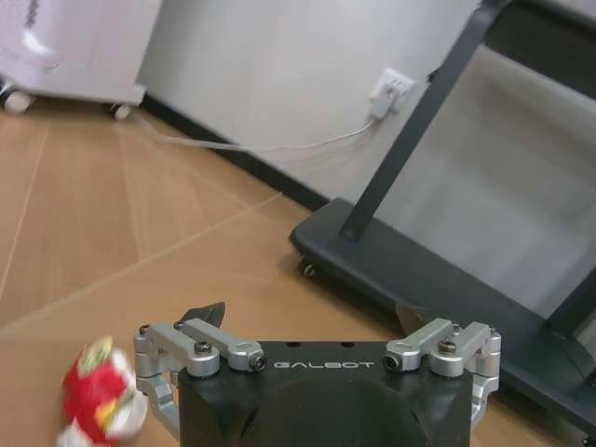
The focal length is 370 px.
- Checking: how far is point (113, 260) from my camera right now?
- 47.1cm
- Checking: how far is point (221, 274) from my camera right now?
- 56.3cm
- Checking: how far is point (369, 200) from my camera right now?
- 70.8cm
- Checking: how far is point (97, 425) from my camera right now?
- 25.6cm
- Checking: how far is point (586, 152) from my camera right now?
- 85.2cm
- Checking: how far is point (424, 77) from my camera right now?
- 91.3cm
